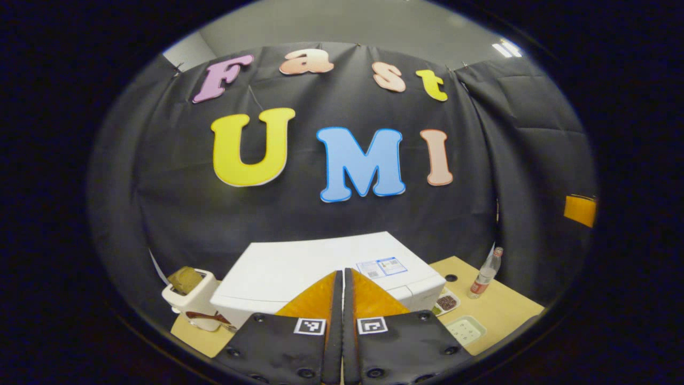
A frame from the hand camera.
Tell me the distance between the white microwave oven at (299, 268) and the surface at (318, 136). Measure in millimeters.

504 millimeters

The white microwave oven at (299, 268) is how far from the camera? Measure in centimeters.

31.2 centimeters

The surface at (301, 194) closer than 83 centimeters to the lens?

yes

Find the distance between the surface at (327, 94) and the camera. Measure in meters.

0.585 meters

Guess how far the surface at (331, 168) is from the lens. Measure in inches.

24.3 inches

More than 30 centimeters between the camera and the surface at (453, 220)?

yes

